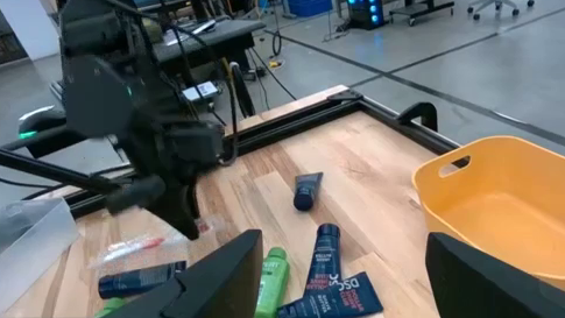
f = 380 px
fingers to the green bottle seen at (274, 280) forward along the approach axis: 25.4 centimetres.
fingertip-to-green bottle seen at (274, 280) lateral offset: 5.0 centimetres left.
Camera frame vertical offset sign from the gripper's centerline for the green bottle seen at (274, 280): Down.
